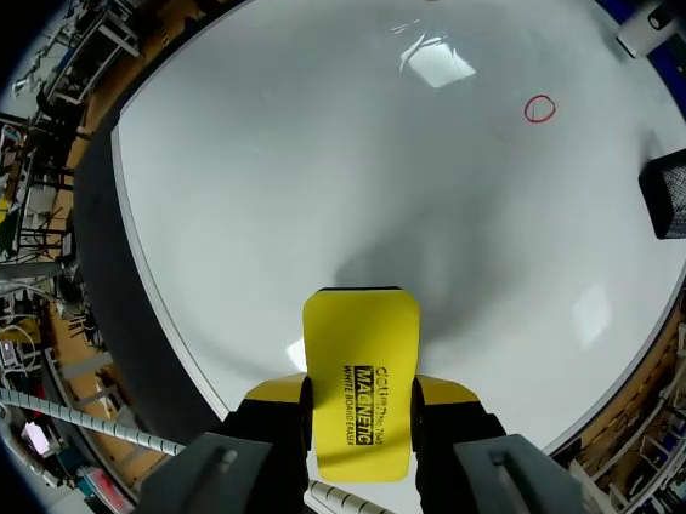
Question: how about the point at [555, 324], is it farther than 30 cm from the camera
Answer in JSON.
Answer: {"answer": false}

Question: Estimate the camera's range to the point at [215, 258]. I need it in centimeters. Roughly is fine. Answer in JSON.
Answer: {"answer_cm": 17}

Question: what depth is the point at [351, 150] at
I need it in centimeters. Roughly is fine. Answer in JSON.
Answer: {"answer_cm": 15}

Question: Along the viewing direction, how far away is the point at [372, 279], in centimeters? Roughly is fine. Answer in JSON.
Answer: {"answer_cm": 15}

Question: Compute the norm of the vector from the point at [437, 355] to the point at [555, 324]. I need it in centimeters. Roughly is fine. Answer in JSON.
Answer: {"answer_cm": 9}

Question: Compute the depth of the point at [482, 93] in camera coordinates. I need it in centimeters. Roughly is fine. Answer in JSON.
Answer: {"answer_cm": 14}

Question: Please tell me the depth of the point at [437, 355] as seen from the camera. I need it in centimeters. Roughly is fine. Answer in JSON.
Answer: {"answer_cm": 14}

Question: Looking at this photo, what's the depth of the point at [413, 138], in centimeters? Roughly is fine. Answer in JSON.
Answer: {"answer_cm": 15}

